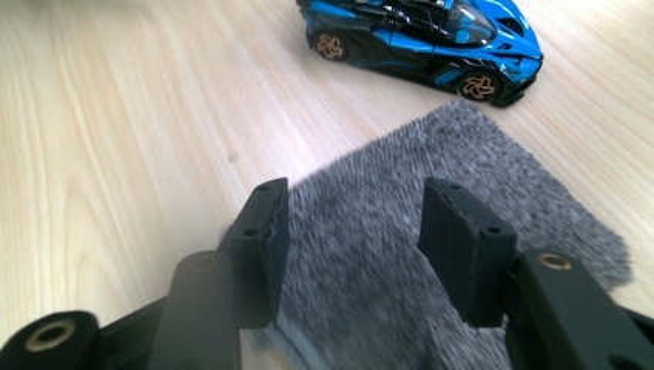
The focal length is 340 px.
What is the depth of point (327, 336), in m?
0.12
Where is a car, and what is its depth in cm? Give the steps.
Position in the image: (424, 36)
Edge pixels: (318, 53), (542, 53)
Size in the image = 542 - 318 = 224 px
True size ≈ 13.1 cm
Distance = focal length * true size / size in the image = 340 * 13.1 / 224 = 19.9 cm
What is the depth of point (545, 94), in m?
0.20
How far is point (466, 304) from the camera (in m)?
0.08
